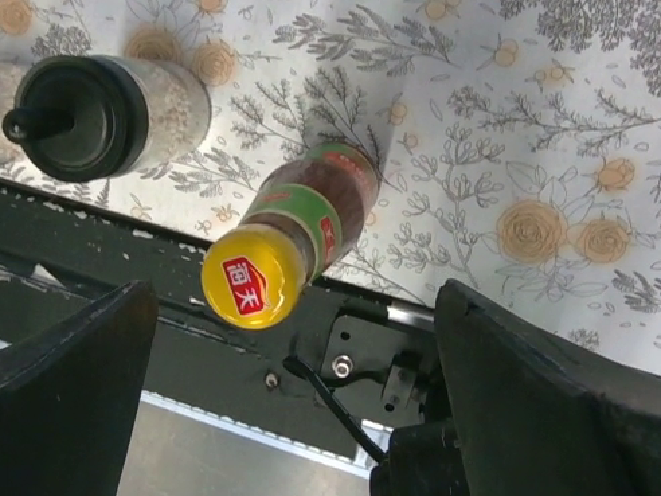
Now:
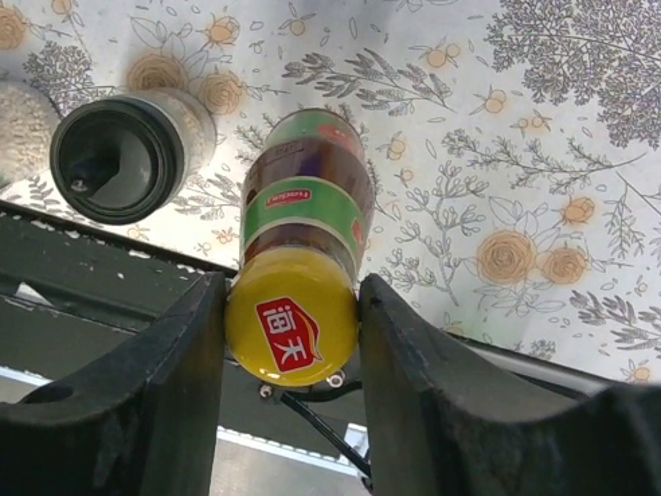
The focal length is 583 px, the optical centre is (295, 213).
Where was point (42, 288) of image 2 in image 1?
[55, 269]
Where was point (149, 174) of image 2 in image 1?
[106, 129]
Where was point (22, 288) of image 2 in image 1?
[37, 269]
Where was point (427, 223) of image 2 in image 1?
[438, 194]
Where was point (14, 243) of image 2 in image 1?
[28, 225]
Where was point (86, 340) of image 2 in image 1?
hidden
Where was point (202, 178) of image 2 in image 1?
[199, 152]
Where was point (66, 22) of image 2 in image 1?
[67, 3]
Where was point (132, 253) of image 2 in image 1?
[135, 233]
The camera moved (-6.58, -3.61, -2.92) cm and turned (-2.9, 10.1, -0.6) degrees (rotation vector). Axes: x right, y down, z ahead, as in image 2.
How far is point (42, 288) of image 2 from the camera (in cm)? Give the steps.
In image 1: (55, 269)
Lens distortion: small
With the camera's turn undone = (55, 269) rotated by (2.9, -10.1, 0.6) degrees = (-75, 240)
Shift in x = -75 − 42 = -117 px
Pixels from centre = -75 − 295 = -370 px
Depth = (focal length × move right − pixels from centre × move ahead) ÷ shift = (583 × (-6.58) − (-370) × (-2.92)) ÷ (-117) = (-3836.14 − 1080.4) ÷ (-117) = -4916.54 ÷ (-117) = 42.0 cm
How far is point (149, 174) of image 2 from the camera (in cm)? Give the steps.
In image 1: (106, 129)
Lens distortion: small
With the camera's turn undone = (106, 129) rotated by (2.9, -10.1, 0.6) degrees = (-17, 88)
Shift in x = -17 − 149 = -166 px
Pixels from centre = -17 − 295 = -312 px
Depth = (focal length × move right − pixels from centre × move ahead) ÷ shift = (583 × (-6.58) − (-312) × (-2.92)) ÷ (-166) = (-3836.14 − 911.04) ÷ (-166) = -4747.18 ÷ (-166) = 28.6 cm
